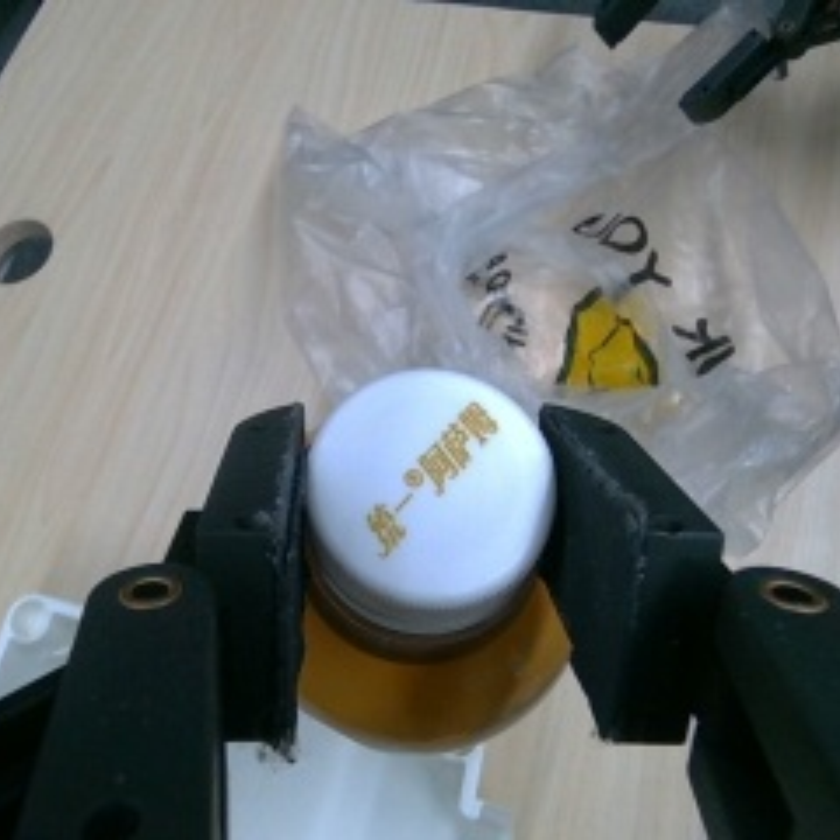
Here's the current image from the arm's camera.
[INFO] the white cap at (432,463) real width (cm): 3
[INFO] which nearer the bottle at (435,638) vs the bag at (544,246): bottle
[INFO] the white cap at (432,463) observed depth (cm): 9
